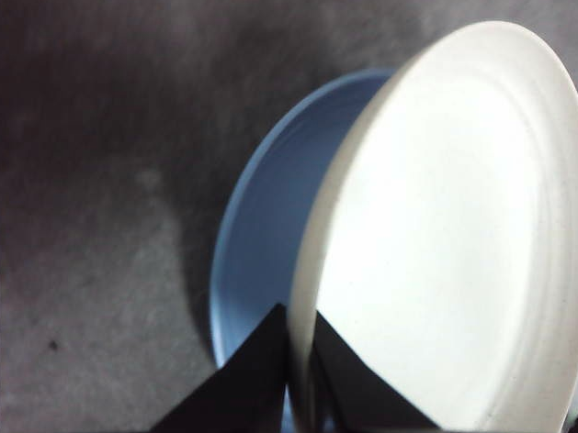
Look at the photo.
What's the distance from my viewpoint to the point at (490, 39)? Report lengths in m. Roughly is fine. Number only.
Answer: 0.15
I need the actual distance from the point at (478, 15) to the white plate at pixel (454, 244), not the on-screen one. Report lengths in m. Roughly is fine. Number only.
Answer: 0.19
